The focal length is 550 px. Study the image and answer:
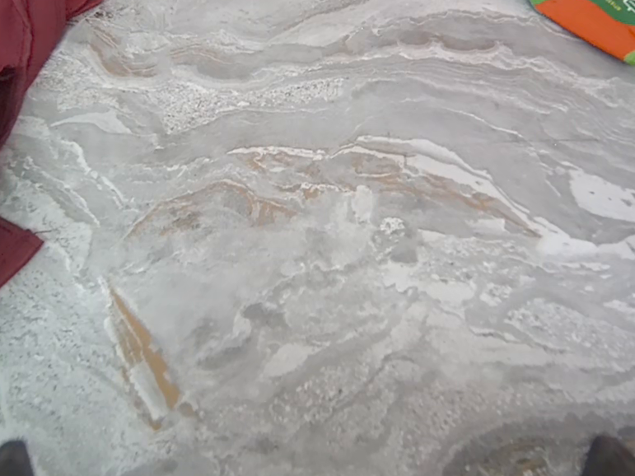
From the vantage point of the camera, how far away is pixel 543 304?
0.669 ft

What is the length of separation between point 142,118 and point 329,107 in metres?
0.09

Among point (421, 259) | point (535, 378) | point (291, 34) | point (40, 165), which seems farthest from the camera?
point (291, 34)

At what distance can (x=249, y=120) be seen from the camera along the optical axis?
0.832ft

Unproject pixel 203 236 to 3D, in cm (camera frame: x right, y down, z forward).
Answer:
(-4.5, -0.2, 21.9)

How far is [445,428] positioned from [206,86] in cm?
17.8

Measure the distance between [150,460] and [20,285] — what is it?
0.08 m

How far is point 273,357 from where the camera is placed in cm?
19.3

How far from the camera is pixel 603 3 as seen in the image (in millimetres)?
280

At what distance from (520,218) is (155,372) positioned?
0.481ft

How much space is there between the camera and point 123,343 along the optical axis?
0.640 feet

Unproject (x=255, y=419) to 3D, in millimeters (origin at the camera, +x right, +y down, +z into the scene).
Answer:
(-20, 51, 182)

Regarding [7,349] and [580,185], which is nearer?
[7,349]

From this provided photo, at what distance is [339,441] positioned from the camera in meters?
0.18

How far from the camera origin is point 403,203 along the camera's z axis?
0.23m

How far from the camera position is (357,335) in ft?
0.65

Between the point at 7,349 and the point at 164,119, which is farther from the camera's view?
the point at 164,119

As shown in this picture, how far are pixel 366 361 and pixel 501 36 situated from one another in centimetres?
18.7

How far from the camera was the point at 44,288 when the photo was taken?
205mm

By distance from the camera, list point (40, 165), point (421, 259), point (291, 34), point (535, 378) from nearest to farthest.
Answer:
point (535, 378) → point (421, 259) → point (40, 165) → point (291, 34)

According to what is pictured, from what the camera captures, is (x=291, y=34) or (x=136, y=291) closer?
(x=136, y=291)

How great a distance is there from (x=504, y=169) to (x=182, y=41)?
17.5cm

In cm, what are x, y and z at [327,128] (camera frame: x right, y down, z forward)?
(0.4, -4.8, 25.1)
